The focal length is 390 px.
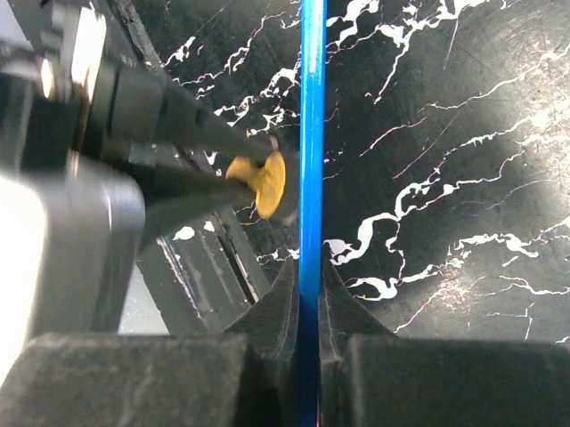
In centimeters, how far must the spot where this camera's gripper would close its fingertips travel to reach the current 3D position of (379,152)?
15.7

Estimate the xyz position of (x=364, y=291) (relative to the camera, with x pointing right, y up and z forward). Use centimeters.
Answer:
(6.4, -6.3, 30.5)

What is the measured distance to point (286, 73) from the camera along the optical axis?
302 millimetres

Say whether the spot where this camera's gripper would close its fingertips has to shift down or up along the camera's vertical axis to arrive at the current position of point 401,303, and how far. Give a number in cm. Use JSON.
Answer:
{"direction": "down", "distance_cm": 5.1}

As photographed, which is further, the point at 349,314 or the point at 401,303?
the point at 401,303

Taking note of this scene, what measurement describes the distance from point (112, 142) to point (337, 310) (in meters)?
0.08

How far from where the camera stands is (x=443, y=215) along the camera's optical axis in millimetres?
264

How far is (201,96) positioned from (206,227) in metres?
0.12

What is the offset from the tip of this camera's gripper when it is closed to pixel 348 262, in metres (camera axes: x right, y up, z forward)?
(0.048, -0.021, 0.158)

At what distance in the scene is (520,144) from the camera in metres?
0.23

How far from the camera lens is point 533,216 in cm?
23.6

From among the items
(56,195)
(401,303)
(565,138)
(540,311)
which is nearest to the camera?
(56,195)

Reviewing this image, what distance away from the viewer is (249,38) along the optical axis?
1.022 ft

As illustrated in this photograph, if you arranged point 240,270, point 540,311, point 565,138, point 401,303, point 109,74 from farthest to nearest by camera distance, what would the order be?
point 240,270, point 401,303, point 540,311, point 565,138, point 109,74

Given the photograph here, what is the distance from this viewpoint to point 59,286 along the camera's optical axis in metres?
0.07

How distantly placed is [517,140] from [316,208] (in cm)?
19.1

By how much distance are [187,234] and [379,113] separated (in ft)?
0.73

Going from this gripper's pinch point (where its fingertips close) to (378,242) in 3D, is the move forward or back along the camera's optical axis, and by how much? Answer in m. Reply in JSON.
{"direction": "forward", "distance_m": 0.142}

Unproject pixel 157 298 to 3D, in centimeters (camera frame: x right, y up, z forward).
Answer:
(-13.8, -9.2, 42.9)

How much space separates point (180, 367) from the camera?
0.03m

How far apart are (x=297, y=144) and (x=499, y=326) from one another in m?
0.20

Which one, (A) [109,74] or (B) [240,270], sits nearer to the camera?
(A) [109,74]

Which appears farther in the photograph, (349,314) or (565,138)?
(565,138)

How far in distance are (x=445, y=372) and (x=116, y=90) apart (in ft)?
0.37

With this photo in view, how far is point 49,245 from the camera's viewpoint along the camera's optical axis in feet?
0.21

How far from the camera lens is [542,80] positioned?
21.9cm

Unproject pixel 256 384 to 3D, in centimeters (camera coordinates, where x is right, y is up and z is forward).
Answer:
(-0.3, -2.1, 4.8)
